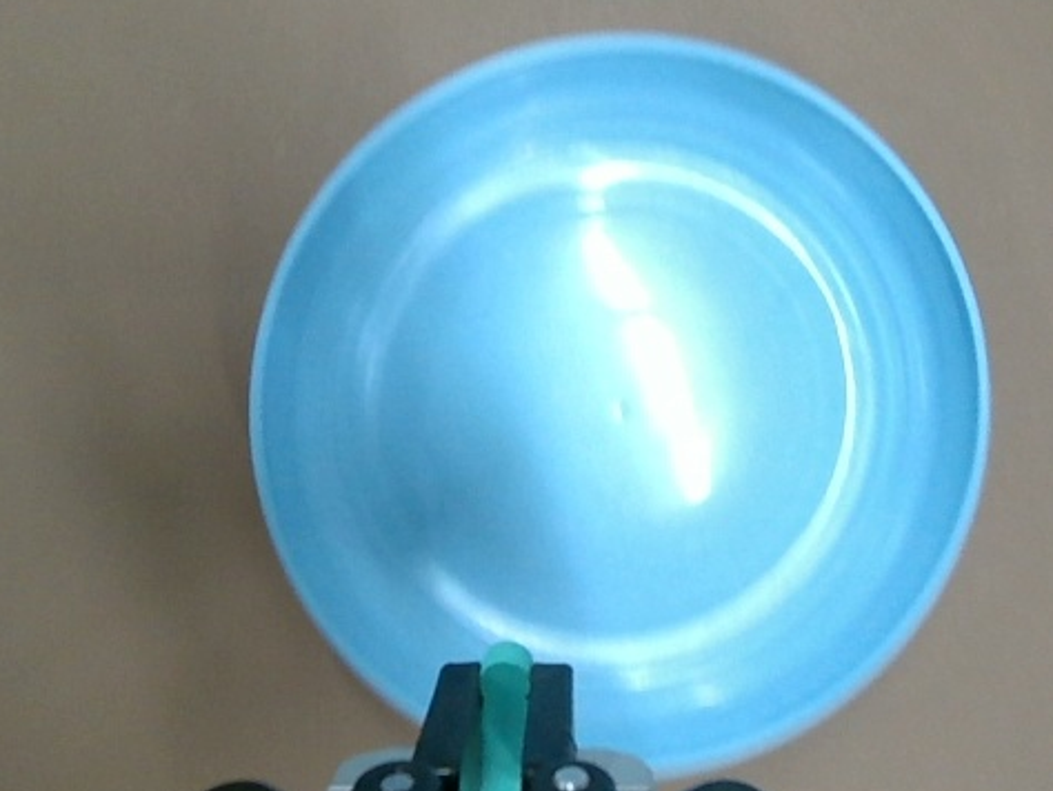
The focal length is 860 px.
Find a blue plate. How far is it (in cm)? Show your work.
Location: (623, 396)
Endpoints: (265, 314), (981, 473)
Apparent size = √((981 − 265)² + (473 − 314)²) = 733 px
Real size ≈ 19.8 cm
Distance from the camera = focal length × real size ÷ apparent size = 860 × 19.8 ÷ 733 = 23.2 cm
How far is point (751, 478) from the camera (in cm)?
25.5
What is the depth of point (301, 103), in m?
0.241
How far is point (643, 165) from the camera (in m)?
0.243
